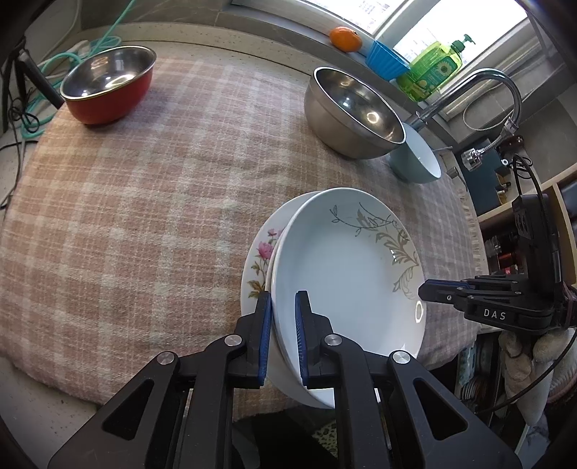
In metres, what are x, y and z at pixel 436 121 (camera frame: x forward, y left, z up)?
(0.481, -0.456, 0.356)

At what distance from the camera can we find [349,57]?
1.156 ft

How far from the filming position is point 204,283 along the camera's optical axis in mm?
163

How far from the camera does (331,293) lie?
0.165 metres

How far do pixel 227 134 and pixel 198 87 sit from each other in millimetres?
95

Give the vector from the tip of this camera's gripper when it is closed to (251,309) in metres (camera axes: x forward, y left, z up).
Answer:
(0.015, 0.023, -0.013)

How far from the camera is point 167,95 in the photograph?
0.197m

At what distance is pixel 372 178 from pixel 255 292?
23.6 centimetres

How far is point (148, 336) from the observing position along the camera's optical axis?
0.433 ft

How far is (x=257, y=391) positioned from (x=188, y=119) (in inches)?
10.65

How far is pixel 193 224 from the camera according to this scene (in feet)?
0.567

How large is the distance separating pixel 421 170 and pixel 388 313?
21.6 centimetres

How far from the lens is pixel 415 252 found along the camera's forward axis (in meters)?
0.204

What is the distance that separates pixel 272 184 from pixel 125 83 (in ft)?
0.592

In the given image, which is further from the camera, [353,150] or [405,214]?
[405,214]

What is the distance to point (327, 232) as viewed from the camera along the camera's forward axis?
172 millimetres

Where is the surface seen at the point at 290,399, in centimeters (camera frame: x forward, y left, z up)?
(16.1, -0.6, -14.1)

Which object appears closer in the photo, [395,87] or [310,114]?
[310,114]

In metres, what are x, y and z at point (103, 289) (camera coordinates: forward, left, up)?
(0.125, 0.139, -0.038)

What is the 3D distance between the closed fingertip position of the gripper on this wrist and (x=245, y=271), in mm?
37

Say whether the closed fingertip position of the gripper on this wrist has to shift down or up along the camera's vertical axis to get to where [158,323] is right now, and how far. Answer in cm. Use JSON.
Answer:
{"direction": "down", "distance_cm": 2.8}

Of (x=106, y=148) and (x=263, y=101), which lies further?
(x=263, y=101)

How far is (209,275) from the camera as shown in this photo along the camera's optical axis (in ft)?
0.546

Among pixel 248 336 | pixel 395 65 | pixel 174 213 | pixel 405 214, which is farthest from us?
pixel 395 65

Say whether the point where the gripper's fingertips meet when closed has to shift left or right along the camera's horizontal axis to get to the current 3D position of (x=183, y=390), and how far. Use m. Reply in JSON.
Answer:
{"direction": "left", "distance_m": 0.037}

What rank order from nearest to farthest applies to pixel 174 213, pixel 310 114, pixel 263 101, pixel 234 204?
pixel 174 213, pixel 234 204, pixel 310 114, pixel 263 101

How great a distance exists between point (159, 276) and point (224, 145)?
5.54 inches
